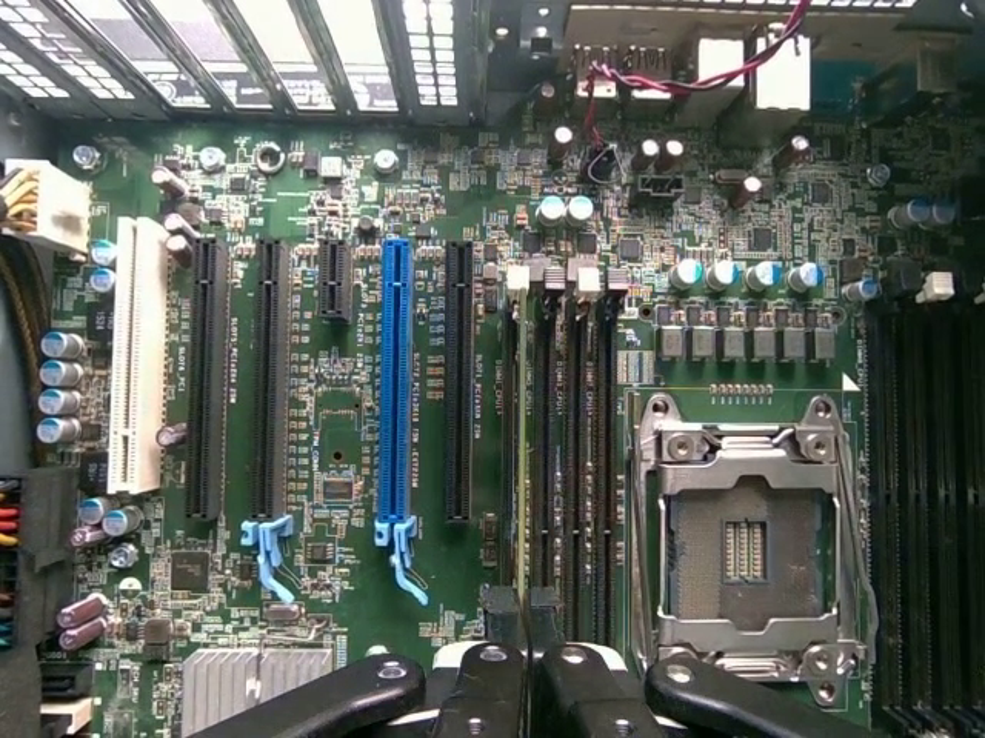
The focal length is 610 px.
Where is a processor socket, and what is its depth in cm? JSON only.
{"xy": [747, 529], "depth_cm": 20.3}
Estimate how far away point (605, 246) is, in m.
0.209
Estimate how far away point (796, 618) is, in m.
0.200
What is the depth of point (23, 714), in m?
0.167
